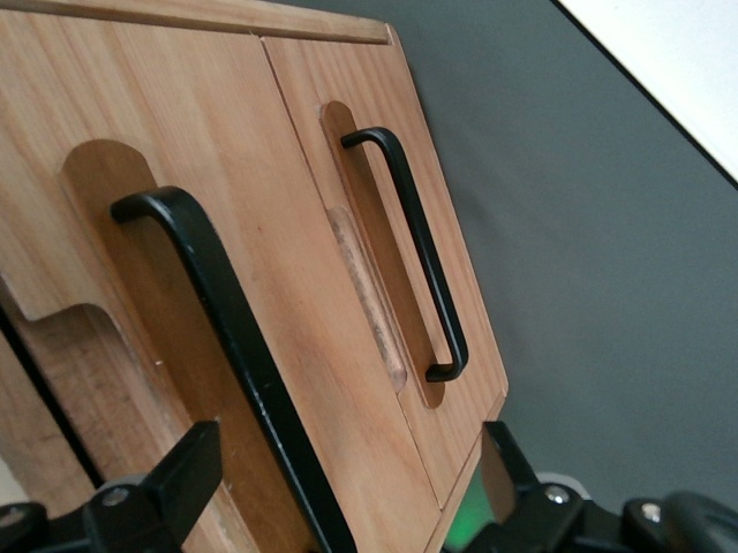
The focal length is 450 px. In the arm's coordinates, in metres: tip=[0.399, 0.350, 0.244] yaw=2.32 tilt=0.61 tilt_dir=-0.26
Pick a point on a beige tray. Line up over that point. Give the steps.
Beige tray: pixel (680, 59)
Going straight down, the gripper lands at: (526, 221)
Error right in the picture ≈ 0.081 m
Error up in the picture ≈ 0.116 m
Picture right, in the arm's axes = (cos(yaw), sin(yaw)) = (cos(2.32), sin(2.32)) = (-0.681, 0.732)
Picture up, in the arm's axes = (-sin(yaw), cos(yaw)) = (-0.732, -0.681)
Move = error right · picture right + error up · picture up = 0.081 · (-0.681, 0.732) + 0.116 · (-0.732, -0.681) = (-0.140, -0.020) m
Goal = tip + move = (0.399, 0.350) + (-0.140, -0.020) = (0.259, 0.330) m
Length of the move = √((-0.140)² + (-0.020)²) = 0.141 m
Already lined up (within 0.02 m)? 0.141 ≥ 0.02, so no
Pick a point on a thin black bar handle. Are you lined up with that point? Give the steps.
Thin black bar handle: pixel (220, 312)
Going straight down, the gripper lands at: (526, 221)
Error right in the picture ≈ -0.035 m
Error up in the picture ≈ 0.046 m, after correcting for the viewing angle (in raw pixels, the point is below the landing spot)
Picture right, in the arm's axes = (cos(yaw), sin(yaw)) = (cos(2.32), sin(2.32)) = (-0.681, 0.732)
Picture up, in the arm's axes = (-sin(yaw), cos(yaw)) = (-0.732, -0.681)
Move = error right · picture right + error up · picture up = -0.035 · (-0.681, 0.732) + 0.046 · (-0.732, -0.681) = (-0.010, -0.057) m
Goal = tip + move = (0.399, 0.350) + (-0.010, -0.057) = (0.389, 0.293) m
Length of the move = √((-0.010)² + (-0.057)²) = 0.058 m
Lined up (within 0.02 m)? 0.058 ≥ 0.02, so no
